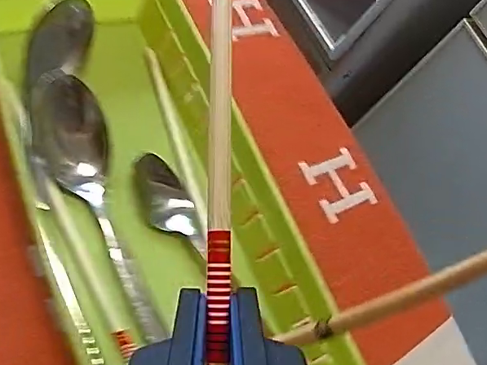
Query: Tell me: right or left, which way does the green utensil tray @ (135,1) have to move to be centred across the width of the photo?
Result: Right.
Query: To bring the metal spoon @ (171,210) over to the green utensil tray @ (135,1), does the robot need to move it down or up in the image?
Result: Up.
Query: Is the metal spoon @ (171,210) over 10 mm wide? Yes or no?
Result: Yes.
